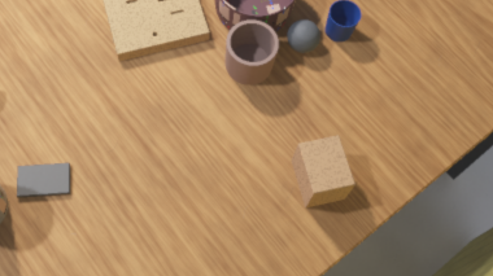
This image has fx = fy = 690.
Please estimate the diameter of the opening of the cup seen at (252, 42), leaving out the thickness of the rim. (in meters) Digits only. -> 0.055
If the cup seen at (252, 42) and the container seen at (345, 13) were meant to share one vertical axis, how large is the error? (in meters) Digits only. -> 0.132
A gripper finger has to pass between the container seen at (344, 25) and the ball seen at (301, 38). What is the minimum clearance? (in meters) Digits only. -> 0.014
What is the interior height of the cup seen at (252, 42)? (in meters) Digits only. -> 0.052
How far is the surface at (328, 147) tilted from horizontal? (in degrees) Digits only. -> 0
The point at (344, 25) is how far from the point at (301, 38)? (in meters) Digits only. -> 0.081
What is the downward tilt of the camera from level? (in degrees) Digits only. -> 68
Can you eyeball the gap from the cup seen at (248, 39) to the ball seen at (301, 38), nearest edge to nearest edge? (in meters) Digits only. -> 0.024
